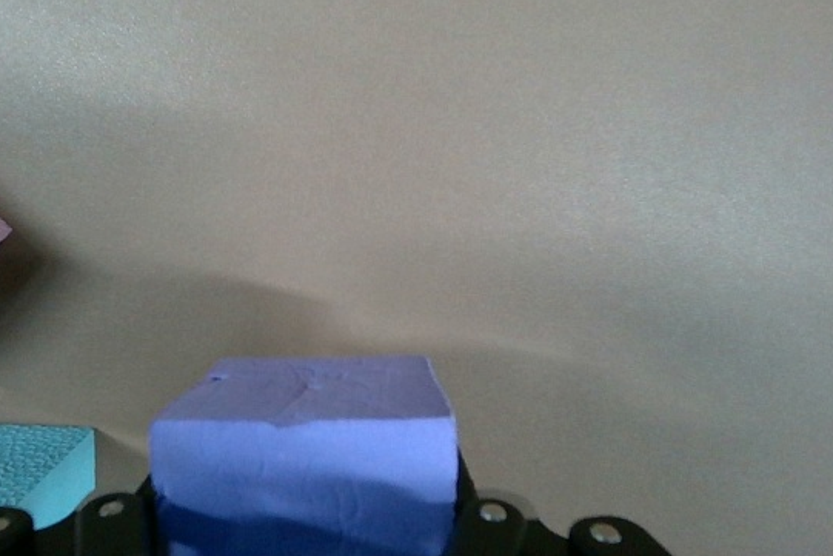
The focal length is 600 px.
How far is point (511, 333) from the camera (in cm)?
23.6
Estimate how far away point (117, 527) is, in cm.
10.7
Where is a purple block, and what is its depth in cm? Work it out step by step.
Pixel: (305, 472)
Endpoints: (154, 483), (456, 483)
Apparent span = 456 - 154 = 302 px
Actual span: about 6.0 cm
Depth = focal length * actual span / apparent span = 600 * 6.0 / 302 = 11.9 cm
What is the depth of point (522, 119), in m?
0.224
